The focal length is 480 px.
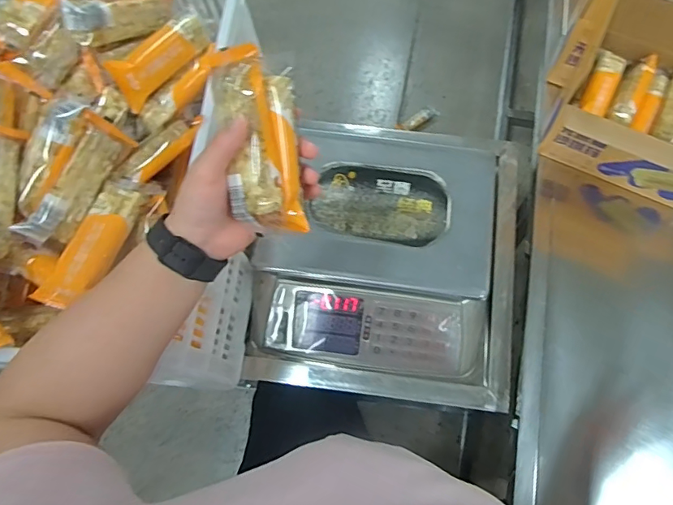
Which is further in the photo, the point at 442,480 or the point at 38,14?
the point at 38,14

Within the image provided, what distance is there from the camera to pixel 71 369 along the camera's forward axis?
366 millimetres

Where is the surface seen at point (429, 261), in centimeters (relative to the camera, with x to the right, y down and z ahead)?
(12.7, 1.2, 64.1)

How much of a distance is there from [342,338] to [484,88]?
101.3cm

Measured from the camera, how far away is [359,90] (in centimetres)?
147.8

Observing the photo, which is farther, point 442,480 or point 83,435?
point 83,435

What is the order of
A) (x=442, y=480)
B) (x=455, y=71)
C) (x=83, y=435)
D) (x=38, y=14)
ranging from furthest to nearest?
1. (x=455, y=71)
2. (x=38, y=14)
3. (x=83, y=435)
4. (x=442, y=480)

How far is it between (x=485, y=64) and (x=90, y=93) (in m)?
1.23

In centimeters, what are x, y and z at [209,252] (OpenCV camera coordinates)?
(-9.7, 0.0, 37.8)

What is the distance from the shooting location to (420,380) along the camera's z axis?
25.76 inches

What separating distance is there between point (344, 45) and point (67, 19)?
124.5 centimetres

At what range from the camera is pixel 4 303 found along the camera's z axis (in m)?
0.48

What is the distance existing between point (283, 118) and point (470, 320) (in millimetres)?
414

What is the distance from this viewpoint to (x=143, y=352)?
390 millimetres

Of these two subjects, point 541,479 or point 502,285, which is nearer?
point 541,479

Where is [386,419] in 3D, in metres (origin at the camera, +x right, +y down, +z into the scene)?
(0.120, 0.393, 1.118)

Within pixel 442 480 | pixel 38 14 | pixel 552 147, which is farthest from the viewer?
pixel 552 147

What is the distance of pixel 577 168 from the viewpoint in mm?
695

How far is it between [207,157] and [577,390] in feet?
1.72

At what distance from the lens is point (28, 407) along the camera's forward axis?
14.10 inches

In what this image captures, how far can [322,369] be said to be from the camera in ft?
2.25

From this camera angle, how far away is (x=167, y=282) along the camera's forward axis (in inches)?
14.66
